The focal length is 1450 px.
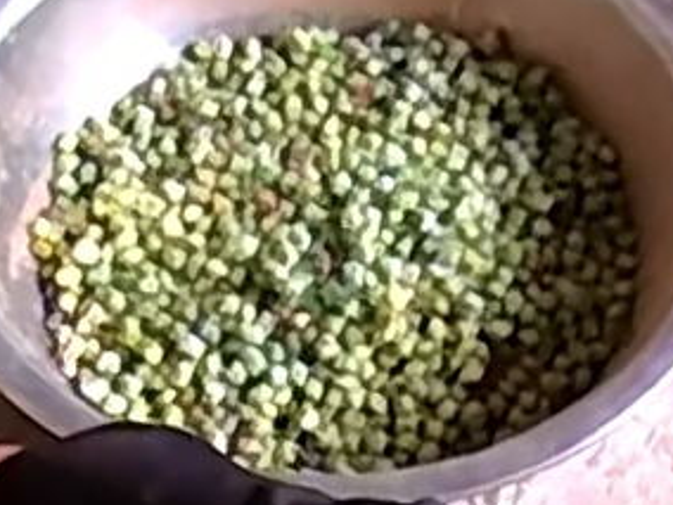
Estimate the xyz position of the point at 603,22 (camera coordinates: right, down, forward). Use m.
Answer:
(0.160, -0.137, 0.877)

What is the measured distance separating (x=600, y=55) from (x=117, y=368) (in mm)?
345

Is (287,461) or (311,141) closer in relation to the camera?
(287,461)

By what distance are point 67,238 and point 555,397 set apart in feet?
1.000

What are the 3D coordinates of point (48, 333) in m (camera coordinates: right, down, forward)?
(-0.168, 0.047, 0.841)

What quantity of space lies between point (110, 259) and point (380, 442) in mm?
198

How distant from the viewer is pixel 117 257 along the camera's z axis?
85.9cm

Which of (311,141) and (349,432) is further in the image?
(311,141)

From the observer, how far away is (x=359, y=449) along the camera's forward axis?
2.618 feet

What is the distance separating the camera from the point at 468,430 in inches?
31.53

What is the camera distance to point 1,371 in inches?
27.74

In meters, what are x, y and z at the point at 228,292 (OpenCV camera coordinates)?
(-0.062, 0.023, 0.831)

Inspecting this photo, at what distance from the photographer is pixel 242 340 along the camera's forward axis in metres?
0.817

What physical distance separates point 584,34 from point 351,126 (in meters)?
0.152

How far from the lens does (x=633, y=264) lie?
84.1 cm

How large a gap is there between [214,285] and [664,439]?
0.280 metres

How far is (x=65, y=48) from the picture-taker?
887 millimetres

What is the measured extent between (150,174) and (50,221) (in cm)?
6.7

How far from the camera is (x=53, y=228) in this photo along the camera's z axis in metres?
0.874

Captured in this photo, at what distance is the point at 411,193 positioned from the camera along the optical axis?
2.778 ft
